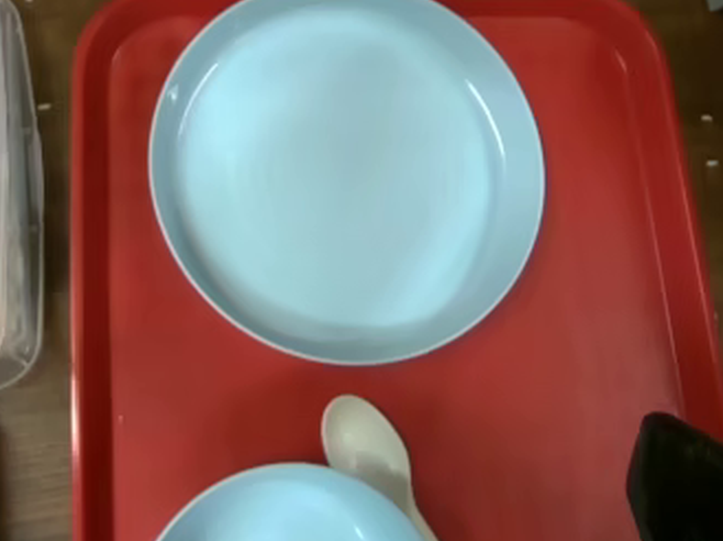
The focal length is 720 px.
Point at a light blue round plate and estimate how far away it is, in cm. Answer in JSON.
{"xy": [343, 163], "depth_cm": 34.6}
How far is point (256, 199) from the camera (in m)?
0.337
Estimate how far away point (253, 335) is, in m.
0.304
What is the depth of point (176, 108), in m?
0.335
